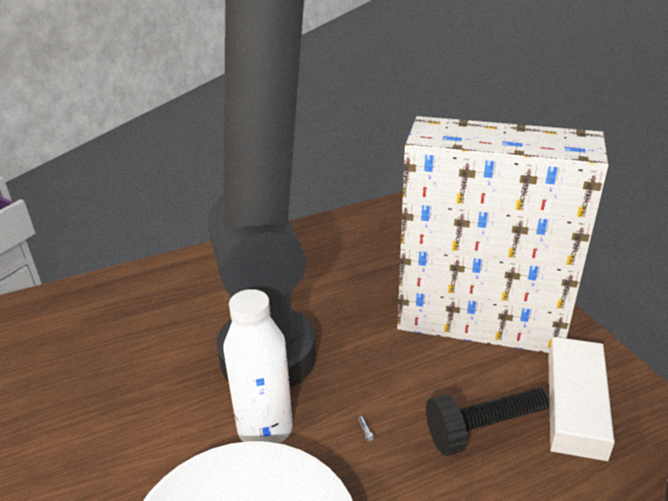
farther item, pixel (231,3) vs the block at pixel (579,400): the block at pixel (579,400)
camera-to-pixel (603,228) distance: 2345 mm
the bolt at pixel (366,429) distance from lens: 573 mm
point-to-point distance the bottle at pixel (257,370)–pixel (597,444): 282 mm
